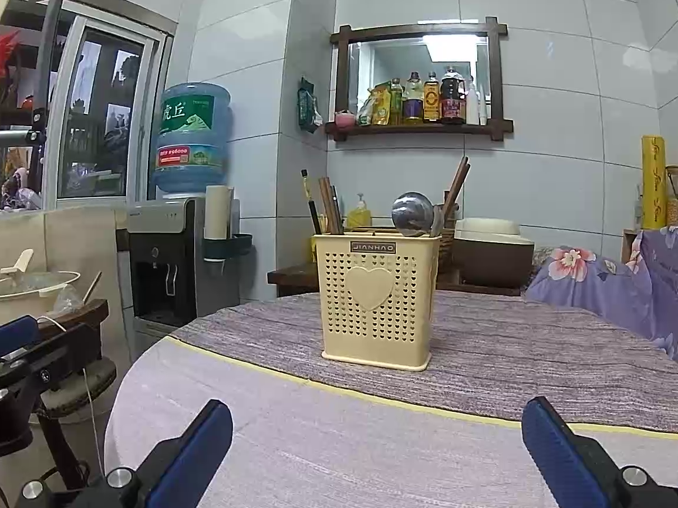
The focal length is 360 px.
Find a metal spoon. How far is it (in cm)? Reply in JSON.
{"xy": [413, 212], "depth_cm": 38.0}
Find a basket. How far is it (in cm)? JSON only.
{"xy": [377, 281], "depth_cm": 39.9}
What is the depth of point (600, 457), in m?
0.07
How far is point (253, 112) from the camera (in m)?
1.11
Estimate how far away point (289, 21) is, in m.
1.01
